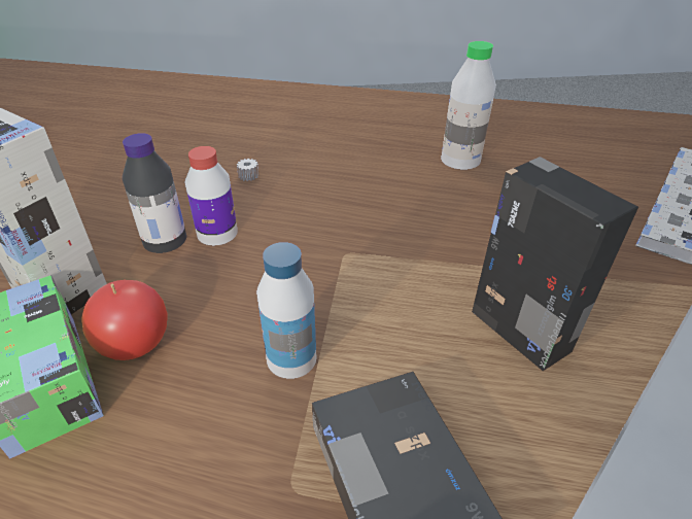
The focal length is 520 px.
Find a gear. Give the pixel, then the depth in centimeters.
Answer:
(247,170), 71.1 centimeters

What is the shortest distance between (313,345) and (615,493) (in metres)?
0.250

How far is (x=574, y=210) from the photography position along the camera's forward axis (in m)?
0.389

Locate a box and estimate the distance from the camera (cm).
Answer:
(28, 367), 39.4 cm

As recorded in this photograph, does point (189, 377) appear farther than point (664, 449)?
Yes

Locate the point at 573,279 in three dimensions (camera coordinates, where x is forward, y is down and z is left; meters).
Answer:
(0.414, 0.015, -0.173)

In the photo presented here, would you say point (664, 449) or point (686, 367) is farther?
point (686, 367)

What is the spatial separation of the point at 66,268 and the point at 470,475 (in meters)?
0.410

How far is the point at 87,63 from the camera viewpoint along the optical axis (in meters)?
2.437

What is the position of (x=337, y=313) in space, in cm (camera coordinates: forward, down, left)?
(53.1, 5.5, 1.0)

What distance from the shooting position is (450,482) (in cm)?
36.3

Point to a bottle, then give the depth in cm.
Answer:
(286, 312), 41.3 cm

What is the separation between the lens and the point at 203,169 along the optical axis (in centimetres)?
55.6

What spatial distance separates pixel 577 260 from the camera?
403 mm

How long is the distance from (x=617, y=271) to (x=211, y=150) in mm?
460

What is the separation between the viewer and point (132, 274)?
22.51 inches

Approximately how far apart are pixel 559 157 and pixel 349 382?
19.65 inches

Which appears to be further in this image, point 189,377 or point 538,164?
point 189,377

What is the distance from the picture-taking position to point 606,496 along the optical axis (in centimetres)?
38.5

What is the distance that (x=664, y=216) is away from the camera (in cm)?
63.5
